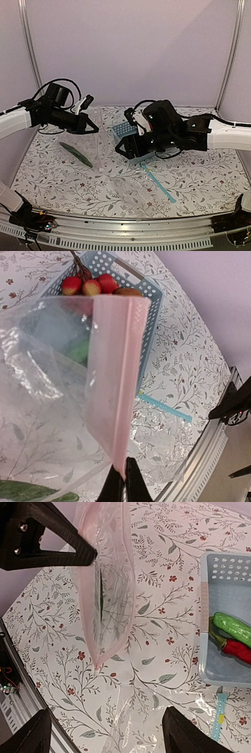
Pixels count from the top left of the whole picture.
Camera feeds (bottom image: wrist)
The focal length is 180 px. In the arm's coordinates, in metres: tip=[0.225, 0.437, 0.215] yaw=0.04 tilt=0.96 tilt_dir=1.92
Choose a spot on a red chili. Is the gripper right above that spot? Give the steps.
Red chili: pixel (250, 653)
Where the gripper would land: (157, 708)
Error right in the image ~ 0.165 m
Error up in the image ~ 0.055 m
Image right, in the arm's axes = (cos(yaw), sin(yaw)) = (cos(0.04), sin(0.04)) = (0.999, 0.040)
Image up, in the arm's axes = (-sin(yaw), cos(yaw)) = (-0.040, 0.999)
Move = error right * image right + error up * image up = 0.165 * (0.999, 0.040) + 0.055 * (-0.040, 0.999) = (0.163, 0.062) m
New position = tip + move = (0.225, 0.437) + (0.163, 0.062) = (0.388, 0.499) m
Distance to move = sqrt(0.163**2 + 0.062**2) = 0.174 m
Lined up (within 0.02 m)? 0.174 >= 0.02, so no
